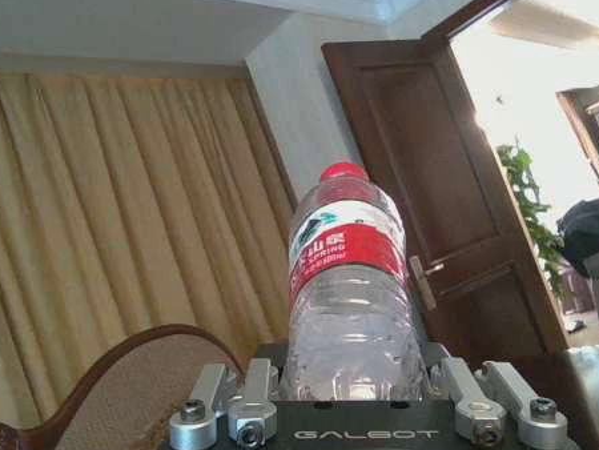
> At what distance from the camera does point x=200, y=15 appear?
7.3 ft
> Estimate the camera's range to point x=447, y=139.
8.2 ft
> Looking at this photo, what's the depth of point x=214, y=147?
9.6 ft
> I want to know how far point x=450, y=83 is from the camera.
8.6 ft
